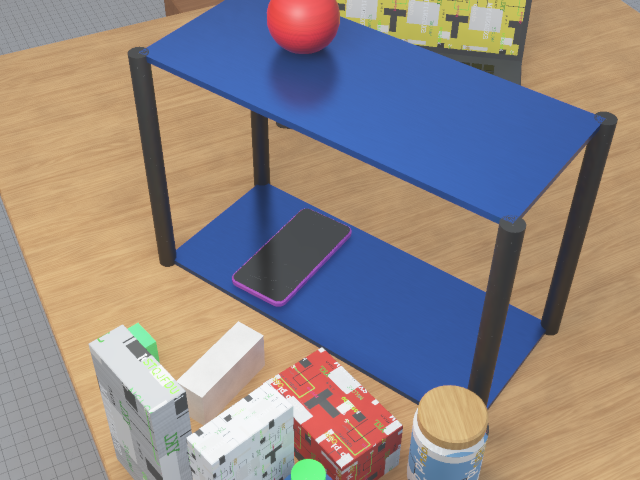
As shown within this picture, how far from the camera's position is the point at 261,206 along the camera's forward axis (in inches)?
47.91

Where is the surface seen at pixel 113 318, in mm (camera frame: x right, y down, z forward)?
(-240, 91, 1082)

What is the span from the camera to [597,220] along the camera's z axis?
1214 mm

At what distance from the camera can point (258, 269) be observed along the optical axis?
112.1cm

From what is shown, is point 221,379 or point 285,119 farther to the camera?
point 221,379

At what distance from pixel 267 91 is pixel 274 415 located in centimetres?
31.4

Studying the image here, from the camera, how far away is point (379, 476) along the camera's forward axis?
928mm

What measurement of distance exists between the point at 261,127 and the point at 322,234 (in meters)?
0.157

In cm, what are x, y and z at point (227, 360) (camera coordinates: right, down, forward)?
(-9.7, 12.6, 97.4)

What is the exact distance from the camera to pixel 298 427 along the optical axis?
0.904m

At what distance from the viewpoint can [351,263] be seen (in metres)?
1.142

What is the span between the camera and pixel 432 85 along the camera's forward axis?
90.9 cm

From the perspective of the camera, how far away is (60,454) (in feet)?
5.542

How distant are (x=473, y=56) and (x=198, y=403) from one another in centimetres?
78.7

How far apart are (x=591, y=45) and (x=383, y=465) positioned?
89.8cm

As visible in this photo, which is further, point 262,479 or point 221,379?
point 221,379

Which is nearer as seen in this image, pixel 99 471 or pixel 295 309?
pixel 295 309

